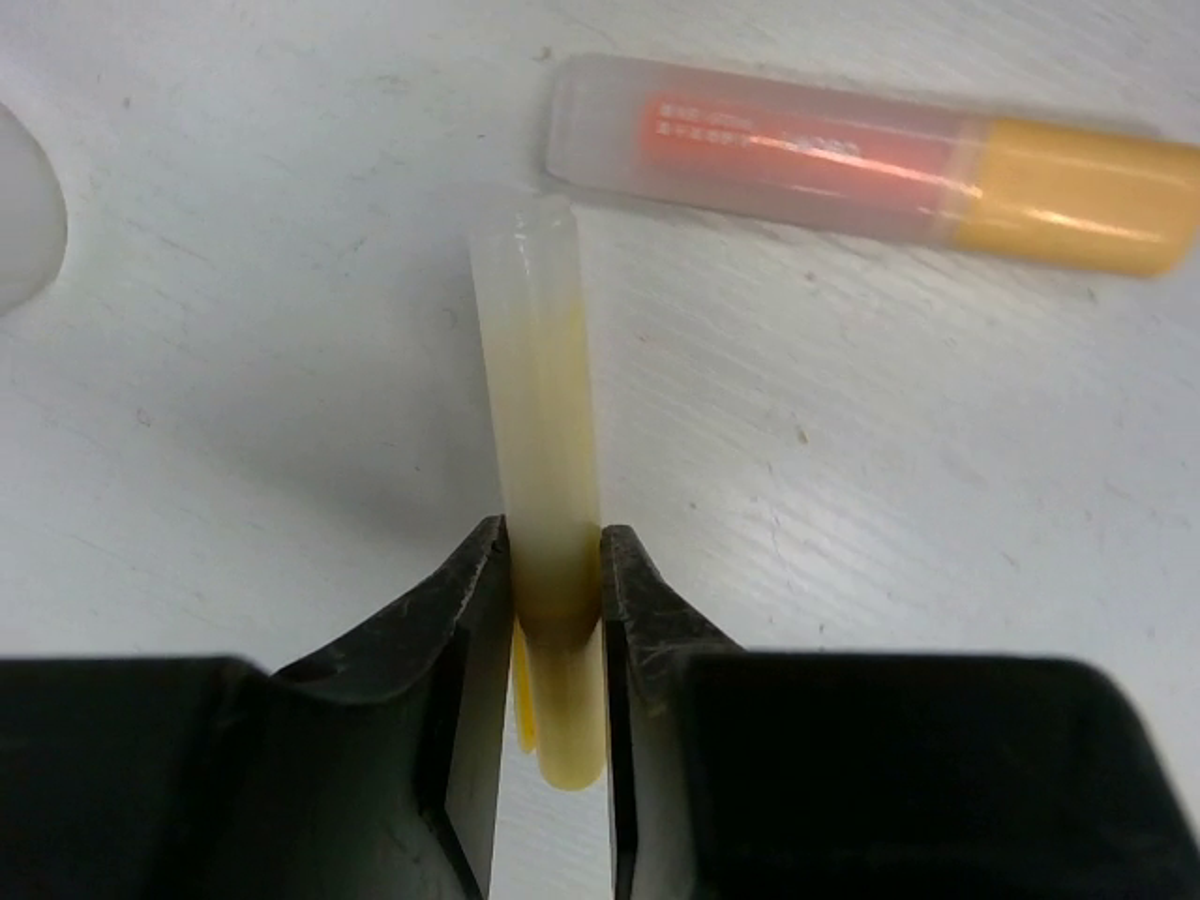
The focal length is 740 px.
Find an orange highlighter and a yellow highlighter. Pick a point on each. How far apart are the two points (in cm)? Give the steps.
Orange highlighter: at (814, 158), depth ≈ 13.1 cm
Yellow highlighter: at (548, 666), depth ≈ 12.9 cm
Gap in the image plane ≈ 10.2 cm
Depth gap = 13.1 - 12.9 = 0.2 cm
Straight-line distance = √(gap in the image plane² + depth gap²) = √(10.2² + 0.2²) = 10.2 cm
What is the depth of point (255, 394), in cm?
17.0
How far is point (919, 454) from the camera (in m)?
0.162
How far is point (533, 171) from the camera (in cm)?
15.1
